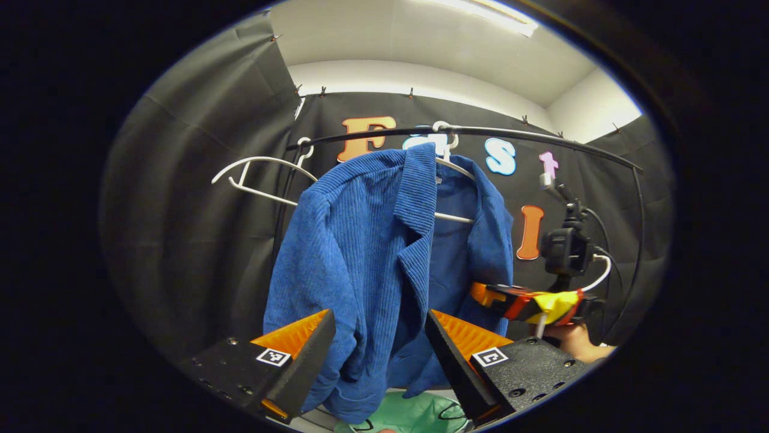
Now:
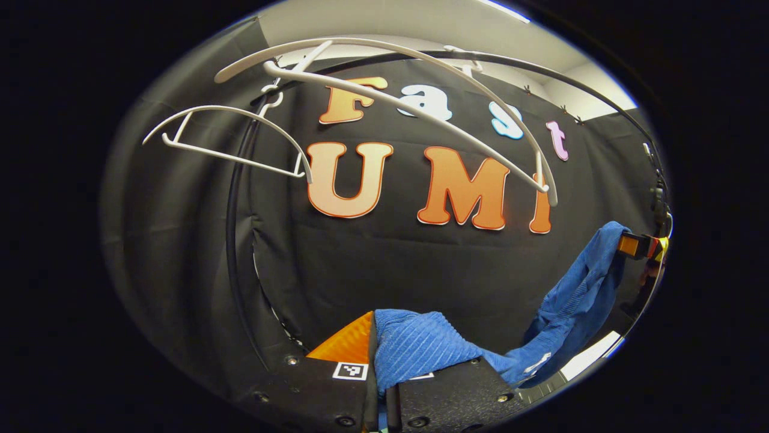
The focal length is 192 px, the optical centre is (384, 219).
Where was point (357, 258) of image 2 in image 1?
hidden
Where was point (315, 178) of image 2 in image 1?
hidden
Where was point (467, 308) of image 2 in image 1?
hidden
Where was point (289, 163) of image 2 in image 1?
hidden
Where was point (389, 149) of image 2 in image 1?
hidden
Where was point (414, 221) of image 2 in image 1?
hidden
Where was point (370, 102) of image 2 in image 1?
[380, 143]
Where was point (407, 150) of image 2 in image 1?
hidden
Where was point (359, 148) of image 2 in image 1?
hidden
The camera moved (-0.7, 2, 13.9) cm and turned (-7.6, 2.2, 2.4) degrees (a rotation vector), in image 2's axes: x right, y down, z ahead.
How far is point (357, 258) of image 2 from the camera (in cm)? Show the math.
Match in image 1: hidden, so can't triangulate
Depth ≈ 68.3 cm
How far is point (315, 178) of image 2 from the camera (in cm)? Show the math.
Match in image 1: hidden, so can't triangulate
Depth ≈ 65.3 cm
